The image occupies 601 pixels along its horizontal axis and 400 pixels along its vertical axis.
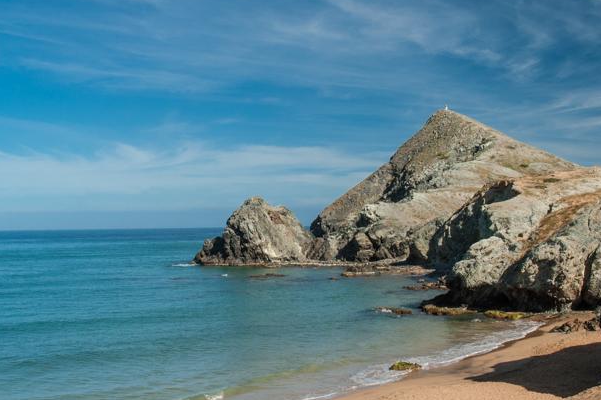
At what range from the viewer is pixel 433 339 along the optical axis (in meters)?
30.5

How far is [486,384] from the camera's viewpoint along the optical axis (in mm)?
19690

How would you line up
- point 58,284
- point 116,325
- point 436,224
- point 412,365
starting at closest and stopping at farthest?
point 412,365
point 116,325
point 58,284
point 436,224

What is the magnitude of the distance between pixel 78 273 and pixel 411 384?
6194 centimetres

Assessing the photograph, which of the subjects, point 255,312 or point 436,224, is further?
point 436,224

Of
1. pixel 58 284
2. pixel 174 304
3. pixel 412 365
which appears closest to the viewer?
pixel 412 365

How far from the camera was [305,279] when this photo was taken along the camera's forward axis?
6421cm

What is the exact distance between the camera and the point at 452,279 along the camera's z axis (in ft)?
131

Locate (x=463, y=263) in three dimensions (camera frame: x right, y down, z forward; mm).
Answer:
(10101, 3956, 39940)

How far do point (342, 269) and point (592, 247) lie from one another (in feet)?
137

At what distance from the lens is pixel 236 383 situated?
2353cm

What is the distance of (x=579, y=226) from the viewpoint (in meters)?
35.5

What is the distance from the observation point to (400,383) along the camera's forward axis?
22.1 meters

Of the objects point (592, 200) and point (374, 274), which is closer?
point (592, 200)

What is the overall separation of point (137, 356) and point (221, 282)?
3508 cm

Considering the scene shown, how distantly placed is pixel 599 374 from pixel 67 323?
98.5 feet

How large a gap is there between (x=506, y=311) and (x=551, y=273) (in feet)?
12.2

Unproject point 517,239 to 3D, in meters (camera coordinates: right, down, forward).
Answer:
(13.90, 2.55, 41.36)

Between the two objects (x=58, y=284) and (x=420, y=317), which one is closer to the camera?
(x=420, y=317)

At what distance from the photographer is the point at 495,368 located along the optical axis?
22475 mm

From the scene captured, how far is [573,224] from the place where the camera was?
35.9m

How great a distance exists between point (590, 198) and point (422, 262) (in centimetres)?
2980

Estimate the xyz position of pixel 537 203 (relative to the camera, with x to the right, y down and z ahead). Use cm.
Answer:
(1874, 31, 5121)
